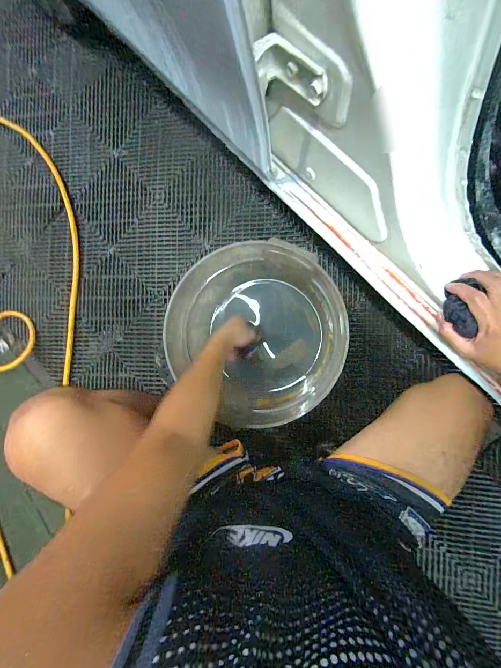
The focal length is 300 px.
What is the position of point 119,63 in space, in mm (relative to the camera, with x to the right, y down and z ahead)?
(-366, -758, 850)

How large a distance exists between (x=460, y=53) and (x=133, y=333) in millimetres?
824

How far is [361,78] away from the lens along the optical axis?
28.1cm

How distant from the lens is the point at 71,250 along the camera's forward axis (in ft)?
2.949

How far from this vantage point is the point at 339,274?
0.779 meters

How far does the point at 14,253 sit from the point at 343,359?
0.998 meters

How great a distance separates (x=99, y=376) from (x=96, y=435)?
527mm

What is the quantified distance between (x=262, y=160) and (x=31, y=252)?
810 millimetres

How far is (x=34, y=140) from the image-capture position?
89.9 cm

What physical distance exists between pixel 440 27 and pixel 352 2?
0.086 meters

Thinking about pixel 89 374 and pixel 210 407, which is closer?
pixel 210 407

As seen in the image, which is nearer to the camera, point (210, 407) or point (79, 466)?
point (79, 466)

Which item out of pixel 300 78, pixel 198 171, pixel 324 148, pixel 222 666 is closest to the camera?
pixel 222 666

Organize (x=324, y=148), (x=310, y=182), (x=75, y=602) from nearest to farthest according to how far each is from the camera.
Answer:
1. (x=75, y=602)
2. (x=324, y=148)
3. (x=310, y=182)

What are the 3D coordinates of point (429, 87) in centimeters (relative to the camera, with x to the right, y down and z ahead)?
(17.1, -23.6, 29.0)

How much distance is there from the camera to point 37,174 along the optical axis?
35.60 inches

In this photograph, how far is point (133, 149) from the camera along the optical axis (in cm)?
86.7

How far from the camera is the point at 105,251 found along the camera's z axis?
0.874 meters

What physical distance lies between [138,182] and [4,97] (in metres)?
0.522

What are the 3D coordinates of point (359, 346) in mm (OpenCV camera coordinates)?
(279, 32, 775)

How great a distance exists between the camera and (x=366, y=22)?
238 millimetres

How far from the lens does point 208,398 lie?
17.18 inches

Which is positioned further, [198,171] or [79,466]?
[198,171]
